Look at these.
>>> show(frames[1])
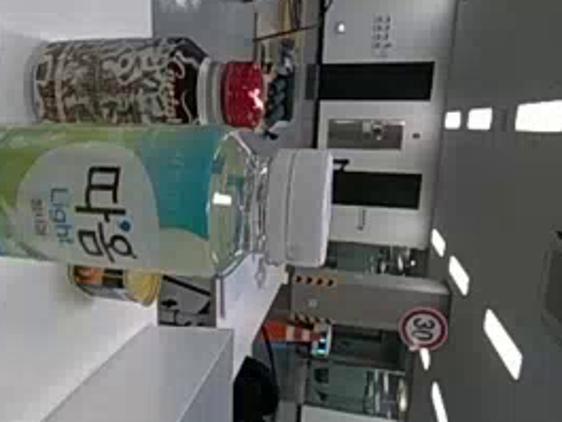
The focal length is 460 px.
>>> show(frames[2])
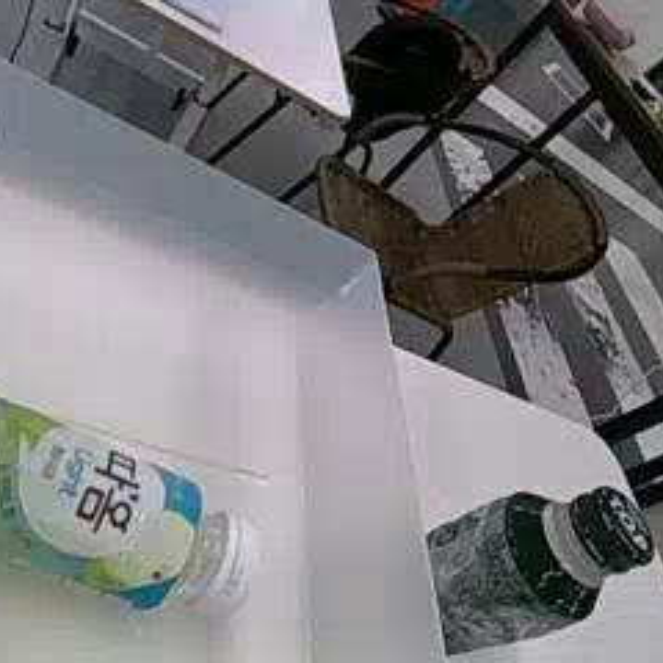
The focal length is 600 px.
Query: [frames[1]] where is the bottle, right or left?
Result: left
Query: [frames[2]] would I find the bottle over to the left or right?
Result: right
